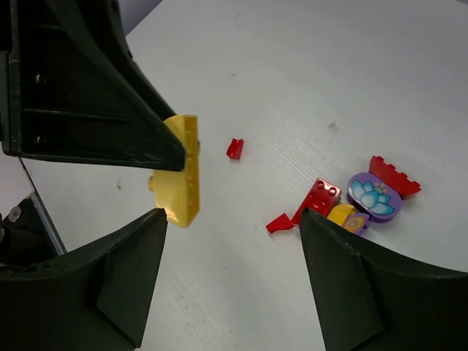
The distance separating the small red curved lego seen at (x=385, y=172) from the fingertips is 25.9 centimetres.
